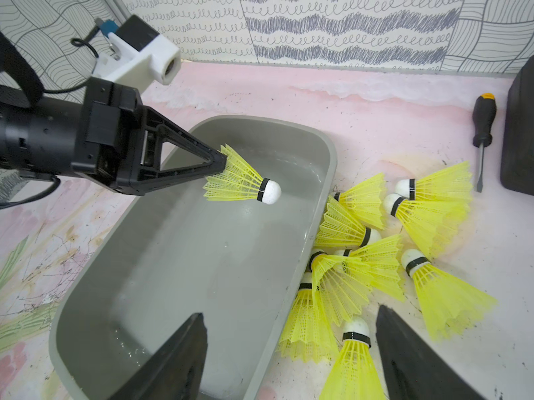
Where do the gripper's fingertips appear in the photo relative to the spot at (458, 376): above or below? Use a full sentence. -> In the photo, the gripper's fingertips are above the spot at (458, 376).
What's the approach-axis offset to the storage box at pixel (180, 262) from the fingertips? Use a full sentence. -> Moving straight along its axis, the tool tip reaches the level of the storage box at pixel (180, 262) after 18.2 cm.
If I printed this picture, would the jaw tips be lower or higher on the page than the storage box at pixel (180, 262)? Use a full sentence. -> In the picture, the jaw tips appear lower than the storage box at pixel (180, 262).
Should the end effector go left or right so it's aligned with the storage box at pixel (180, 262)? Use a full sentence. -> From the hand's current position, the storage box at pixel (180, 262) is to the left.
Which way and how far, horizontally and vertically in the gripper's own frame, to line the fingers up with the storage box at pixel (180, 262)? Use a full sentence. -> It's 15.8 cm to the left and 13.5 cm down in the gripper's frame.
